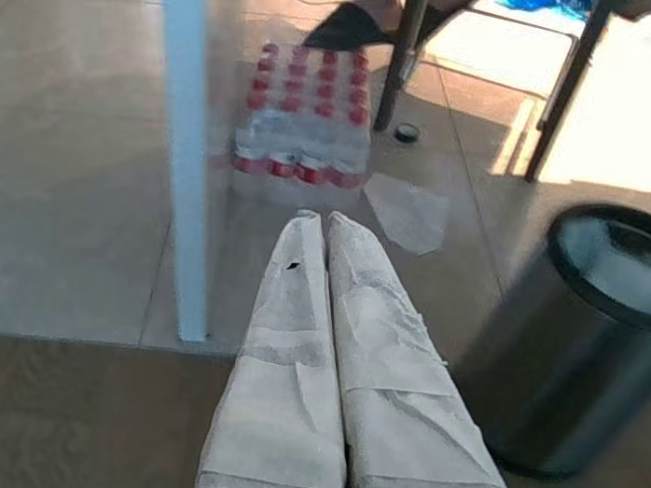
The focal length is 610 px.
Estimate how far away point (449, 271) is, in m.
1.104
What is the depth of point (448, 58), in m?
1.678
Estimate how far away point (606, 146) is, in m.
1.434
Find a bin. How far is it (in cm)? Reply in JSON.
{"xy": [589, 327], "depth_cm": 65.4}
